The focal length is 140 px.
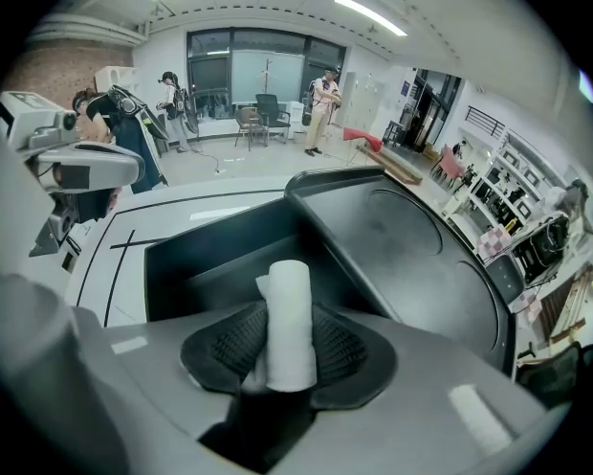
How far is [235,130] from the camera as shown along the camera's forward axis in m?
2.757

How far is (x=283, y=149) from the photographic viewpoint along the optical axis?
244.6 cm

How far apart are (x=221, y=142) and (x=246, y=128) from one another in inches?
29.86

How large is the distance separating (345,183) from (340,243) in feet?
0.231

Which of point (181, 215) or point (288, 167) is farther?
point (288, 167)

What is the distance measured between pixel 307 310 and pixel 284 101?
13.611 ft

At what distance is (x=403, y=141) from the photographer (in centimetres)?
370.1

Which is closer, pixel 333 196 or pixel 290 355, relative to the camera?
pixel 290 355

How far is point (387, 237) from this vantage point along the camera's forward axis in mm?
93

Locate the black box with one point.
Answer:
(178, 273)

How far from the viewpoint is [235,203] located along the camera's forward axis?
0.623 ft

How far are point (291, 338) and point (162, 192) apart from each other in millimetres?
290

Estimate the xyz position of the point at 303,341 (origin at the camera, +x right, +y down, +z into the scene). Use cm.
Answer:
(0.5, 6.7, 8.2)

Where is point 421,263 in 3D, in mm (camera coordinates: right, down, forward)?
(88, 19, 83)

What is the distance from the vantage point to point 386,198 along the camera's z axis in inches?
4.91

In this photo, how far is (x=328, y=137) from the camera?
9.946ft

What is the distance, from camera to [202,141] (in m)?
2.548

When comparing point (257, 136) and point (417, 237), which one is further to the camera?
point (257, 136)
